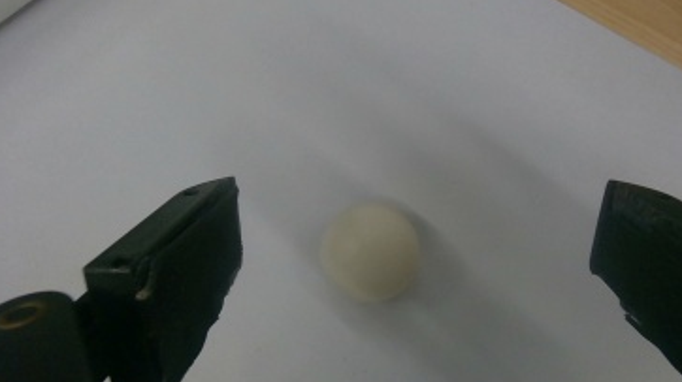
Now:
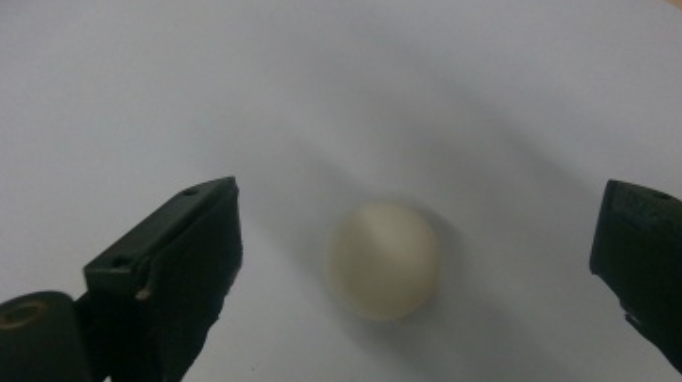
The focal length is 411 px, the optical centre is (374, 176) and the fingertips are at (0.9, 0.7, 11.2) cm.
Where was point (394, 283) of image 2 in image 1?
[382, 271]
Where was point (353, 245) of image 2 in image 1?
[348, 240]
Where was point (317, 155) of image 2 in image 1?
[316, 163]
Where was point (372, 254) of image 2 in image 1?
[363, 246]
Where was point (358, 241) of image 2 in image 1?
[353, 237]
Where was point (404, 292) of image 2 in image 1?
[390, 279]
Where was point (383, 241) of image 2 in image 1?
[374, 238]
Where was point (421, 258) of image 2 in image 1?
[406, 253]
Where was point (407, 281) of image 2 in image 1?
[393, 270]
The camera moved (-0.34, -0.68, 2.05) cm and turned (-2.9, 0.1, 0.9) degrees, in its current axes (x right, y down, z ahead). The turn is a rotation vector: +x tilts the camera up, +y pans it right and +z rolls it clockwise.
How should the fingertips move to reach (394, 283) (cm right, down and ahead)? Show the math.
Same point in image 1: (382, 271)
Lens distortion: small
Corrected for the turn = (382, 271) rotated by (2.9, -0.1, -0.9) degrees = (383, 249)
Shift in y = 249 − 283 = -34 px
Pixels from centre = 249 − 176 = 73 px
Depth = (focal length × move down − pixels from centre × move ahead) ÷ shift = (411 × (-0.68) − 73 × 2.05) ÷ (-34) = (-279.48 − 149.65) ÷ (-34) = -429.13 ÷ (-34) = 12.6 cm
Right of the camera = (x − centre x) × depth ÷ focal length = (394 − 374) × 12.6 ÷ 411 = 0.6 cm
Down from the camera = (y − centre y) × depth ÷ focal length = (283 − 176) × 12.6 ÷ 411 = 3.3 cm
From the fingertips = (right, down, depth) − fingertips = (0.6, 3.3, 12.6) − (0.9, 0.7, 11.2) = (-0.3, 2.6, 1.4) cm
Between the fingers? no
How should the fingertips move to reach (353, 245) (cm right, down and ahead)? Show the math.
Same point in image 1: (348, 240)
Lens distortion: small
Corrected for the turn = (348, 240) rotated by (2.9, -0.1, -0.9) degrees = (348, 219)
Shift in y = 219 − 245 = -26 px
Pixels from centre = 219 − 176 = 43 px
Depth = (focal length × move down − pixels from centre × move ahead) ÷ shift = (411 × (-0.68) − 43 × 2.05) ÷ (-26) = (-279.48 − 88.15) ÷ (-26) = -367.63 ÷ (-26) = 14.1 cm
Right of the camera = (x − centre x) × depth ÷ focal length = (353 − 374) × 14.1 ÷ 411 = -0.7 cm
Down from the camera = (y − centre y) × depth ÷ focal length = (245 − 176) × 14.1 ÷ 411 = 2.4 cm
From the fingertips = (right, down, depth) − fingertips = (-0.7, 2.4, 14.1) − (0.9, 0.7, 11.2) = (-1.6, 1.7, 2.9) cm
Between the fingers? no
